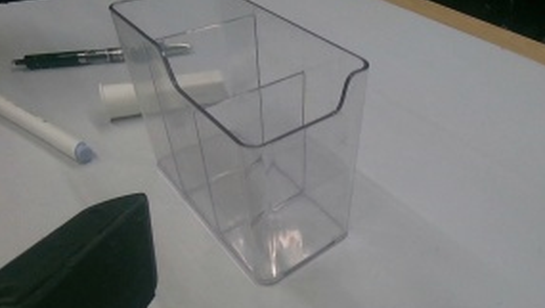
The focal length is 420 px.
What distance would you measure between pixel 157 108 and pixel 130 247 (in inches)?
5.86

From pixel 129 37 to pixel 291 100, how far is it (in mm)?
82

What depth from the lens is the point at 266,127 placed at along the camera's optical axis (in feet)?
0.716

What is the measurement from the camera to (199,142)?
18.6cm

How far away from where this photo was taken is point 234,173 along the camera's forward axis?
0.546 feet

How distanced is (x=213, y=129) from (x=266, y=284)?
0.087 metres

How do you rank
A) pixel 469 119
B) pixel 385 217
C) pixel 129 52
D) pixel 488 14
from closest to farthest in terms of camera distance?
pixel 129 52, pixel 385 217, pixel 469 119, pixel 488 14

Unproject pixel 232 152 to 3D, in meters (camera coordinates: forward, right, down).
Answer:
(0.159, -0.015, -0.001)

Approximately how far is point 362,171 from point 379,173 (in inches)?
0.45

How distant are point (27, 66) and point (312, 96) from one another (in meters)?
0.296

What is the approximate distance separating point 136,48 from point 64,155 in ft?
0.412

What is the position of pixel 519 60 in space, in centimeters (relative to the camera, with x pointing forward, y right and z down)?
(38.7, 23.9, -9.1)

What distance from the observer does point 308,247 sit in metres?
0.209

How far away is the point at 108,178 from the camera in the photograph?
0.271 meters

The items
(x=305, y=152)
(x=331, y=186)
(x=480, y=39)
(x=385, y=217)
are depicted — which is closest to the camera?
(x=305, y=152)

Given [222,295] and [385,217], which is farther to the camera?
[385,217]

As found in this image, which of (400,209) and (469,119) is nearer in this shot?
(400,209)

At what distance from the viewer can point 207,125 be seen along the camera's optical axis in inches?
6.67

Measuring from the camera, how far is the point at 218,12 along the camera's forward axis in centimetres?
24.6

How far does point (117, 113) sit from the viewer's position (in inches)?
12.40

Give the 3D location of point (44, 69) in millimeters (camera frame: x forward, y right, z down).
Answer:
(387, -198, -73)

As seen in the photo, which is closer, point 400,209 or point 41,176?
point 400,209

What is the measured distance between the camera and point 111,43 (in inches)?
17.10
